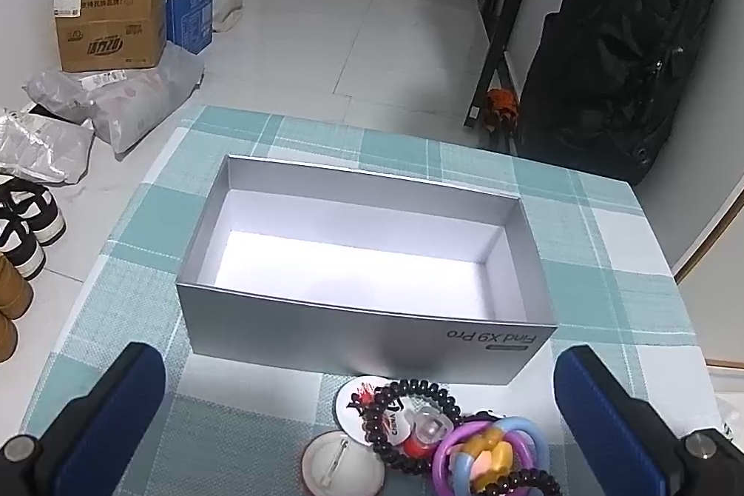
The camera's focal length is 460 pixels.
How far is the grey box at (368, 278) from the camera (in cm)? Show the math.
Actual size ≈ 11.4 cm
Edges: (356, 374), (383, 175)
Size in the image = √((383 − 356)² + (374 − 175)²) = 201 px
Distance = focal length × actual size / size in the image = 460 × 11.4 / 201 = 26.1 cm
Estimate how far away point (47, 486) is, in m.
0.052
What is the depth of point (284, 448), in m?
0.201
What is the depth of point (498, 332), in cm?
20.3
